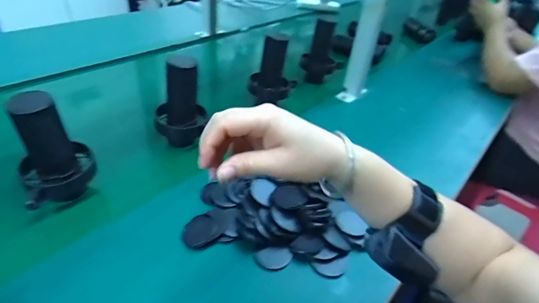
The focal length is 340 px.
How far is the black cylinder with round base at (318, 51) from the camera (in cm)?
93.3
